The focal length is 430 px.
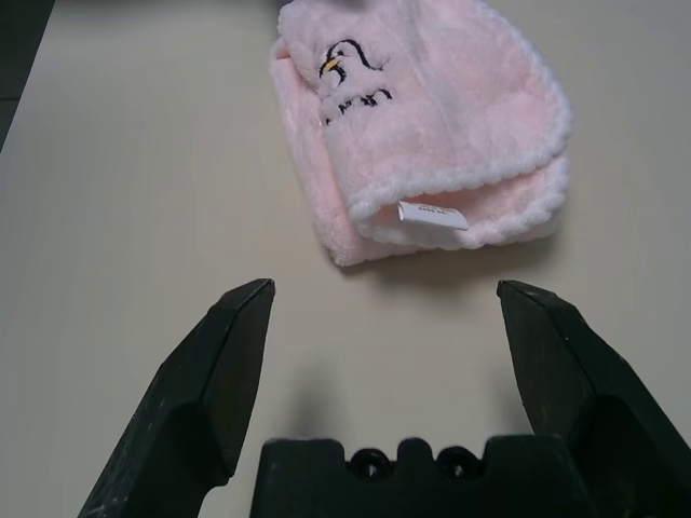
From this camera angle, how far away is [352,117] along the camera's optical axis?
0.177 meters

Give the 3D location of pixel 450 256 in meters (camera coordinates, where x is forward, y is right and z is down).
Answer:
(0.196, 0.052, -0.002)

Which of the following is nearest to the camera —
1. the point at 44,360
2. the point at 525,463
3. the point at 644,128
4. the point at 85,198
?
the point at 525,463

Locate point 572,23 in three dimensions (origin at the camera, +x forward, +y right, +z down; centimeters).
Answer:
(33.1, 18.6, -18.9)

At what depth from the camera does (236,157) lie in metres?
0.220

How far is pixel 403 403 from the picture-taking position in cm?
15.6

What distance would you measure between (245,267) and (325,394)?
0.065 meters

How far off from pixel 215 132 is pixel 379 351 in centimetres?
14.8

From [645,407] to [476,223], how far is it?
0.373ft

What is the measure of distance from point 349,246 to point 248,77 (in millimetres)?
146

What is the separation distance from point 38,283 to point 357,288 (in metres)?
0.131

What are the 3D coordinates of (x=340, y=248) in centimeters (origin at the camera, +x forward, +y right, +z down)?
(18.2, 0.1, -0.5)

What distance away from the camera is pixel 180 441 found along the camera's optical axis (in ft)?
0.240

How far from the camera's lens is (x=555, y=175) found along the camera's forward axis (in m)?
0.175

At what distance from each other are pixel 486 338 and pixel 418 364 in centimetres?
3.2

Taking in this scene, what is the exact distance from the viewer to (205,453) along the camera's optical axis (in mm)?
79

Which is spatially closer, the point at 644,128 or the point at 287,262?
the point at 287,262

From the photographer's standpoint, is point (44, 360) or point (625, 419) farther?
point (44, 360)

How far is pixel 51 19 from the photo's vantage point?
279mm

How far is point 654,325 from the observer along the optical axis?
0.599 feet

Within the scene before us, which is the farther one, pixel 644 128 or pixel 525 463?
pixel 644 128

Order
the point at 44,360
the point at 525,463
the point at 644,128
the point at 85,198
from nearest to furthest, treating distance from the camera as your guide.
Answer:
the point at 525,463 → the point at 44,360 → the point at 85,198 → the point at 644,128

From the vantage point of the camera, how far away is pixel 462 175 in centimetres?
16.7
